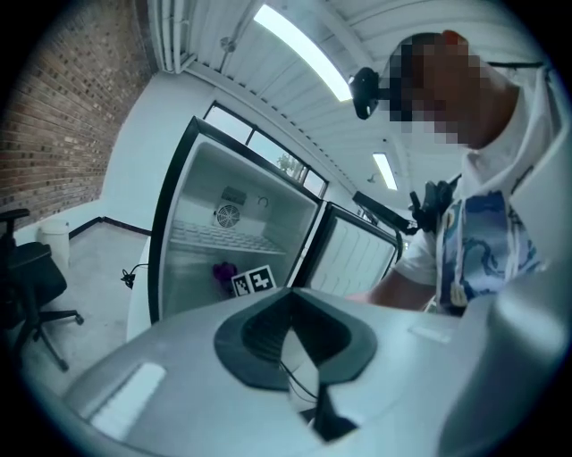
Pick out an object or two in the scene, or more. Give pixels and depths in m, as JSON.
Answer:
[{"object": "cloth", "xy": [222, 270], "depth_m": 0.388}, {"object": "fridge", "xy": [224, 242], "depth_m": 0.326}]

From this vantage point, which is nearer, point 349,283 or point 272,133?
point 349,283

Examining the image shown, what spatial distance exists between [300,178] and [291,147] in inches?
31.34

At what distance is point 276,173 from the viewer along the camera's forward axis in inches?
10.82

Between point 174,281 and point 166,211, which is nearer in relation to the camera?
point 166,211

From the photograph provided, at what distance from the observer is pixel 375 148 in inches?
74.78

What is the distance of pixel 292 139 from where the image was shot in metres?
2.491

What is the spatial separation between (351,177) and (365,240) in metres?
3.584

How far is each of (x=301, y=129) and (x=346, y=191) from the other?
235.1cm

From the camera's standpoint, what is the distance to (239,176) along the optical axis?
402 millimetres

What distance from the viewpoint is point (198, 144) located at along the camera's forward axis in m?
0.163

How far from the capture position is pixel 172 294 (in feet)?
0.984

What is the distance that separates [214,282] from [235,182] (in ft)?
1.222

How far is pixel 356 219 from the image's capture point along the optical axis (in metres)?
0.409

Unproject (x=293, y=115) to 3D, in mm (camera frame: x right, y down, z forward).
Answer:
(114, -1898, 1985)

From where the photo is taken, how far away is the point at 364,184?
3.427 metres

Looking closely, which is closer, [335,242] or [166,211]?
[166,211]

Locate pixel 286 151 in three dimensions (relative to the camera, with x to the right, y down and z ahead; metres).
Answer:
(-0.013, -1.594, 2.746)
